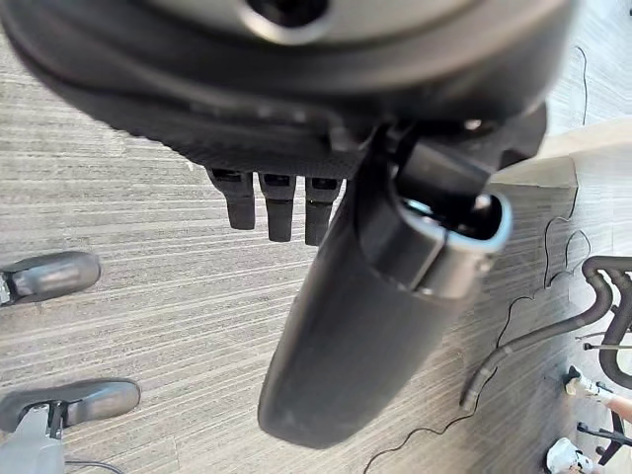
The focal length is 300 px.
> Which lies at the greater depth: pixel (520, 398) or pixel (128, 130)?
pixel (520, 398)
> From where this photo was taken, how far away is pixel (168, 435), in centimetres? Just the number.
55.4
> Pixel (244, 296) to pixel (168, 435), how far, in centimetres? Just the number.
28.1
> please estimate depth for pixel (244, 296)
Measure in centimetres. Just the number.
61.1
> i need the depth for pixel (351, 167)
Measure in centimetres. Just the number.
7.1
